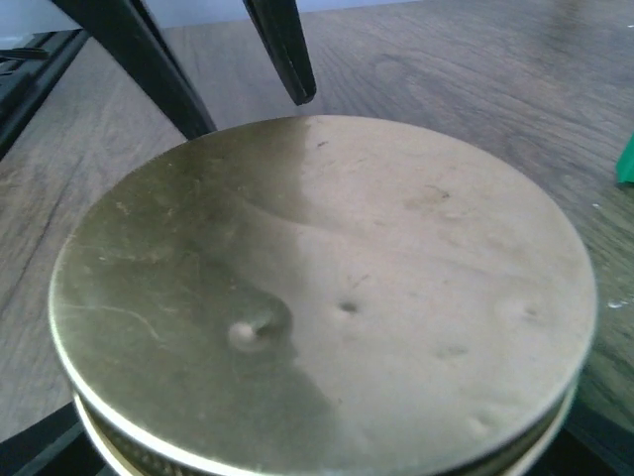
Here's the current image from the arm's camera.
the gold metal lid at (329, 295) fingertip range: 2.0 inches
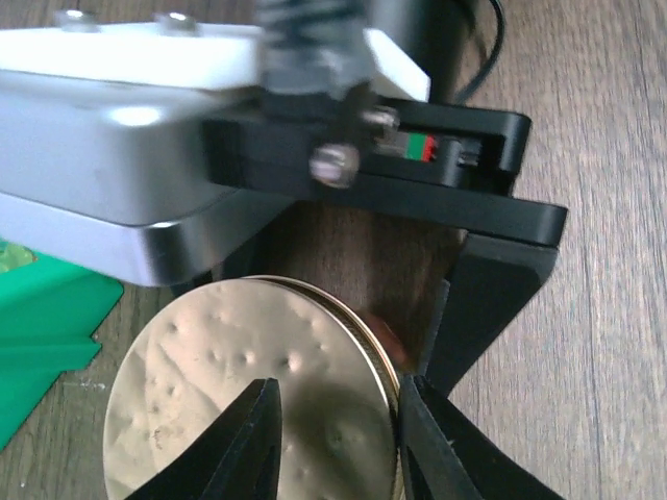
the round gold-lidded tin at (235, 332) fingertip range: 1.3 inches
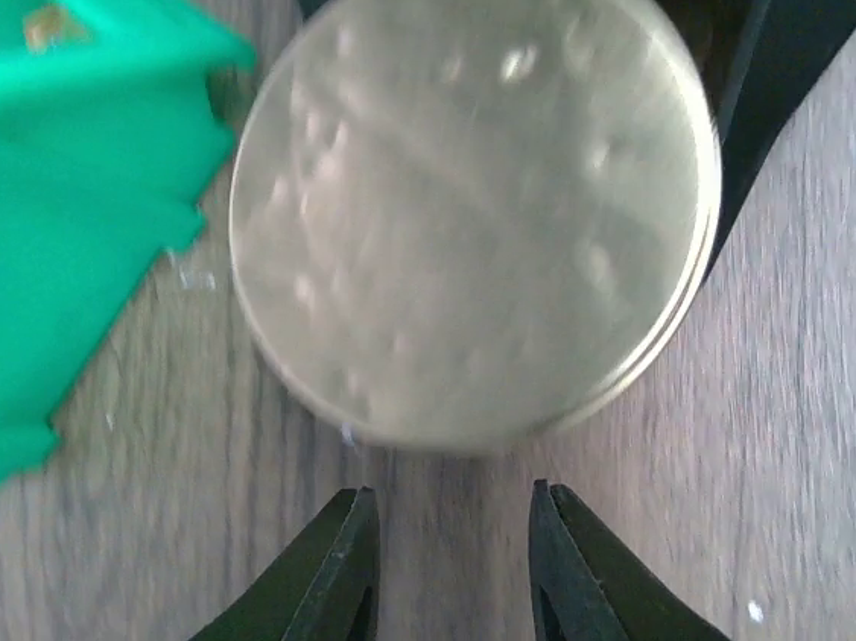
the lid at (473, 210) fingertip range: 2.0 inches
